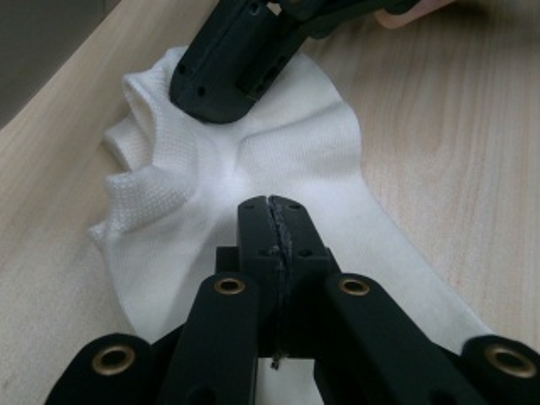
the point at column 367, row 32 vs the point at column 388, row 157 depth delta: 1.0 inches
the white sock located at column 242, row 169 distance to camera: 4.2 inches
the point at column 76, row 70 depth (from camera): 5.1 inches
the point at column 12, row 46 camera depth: 4.0 inches
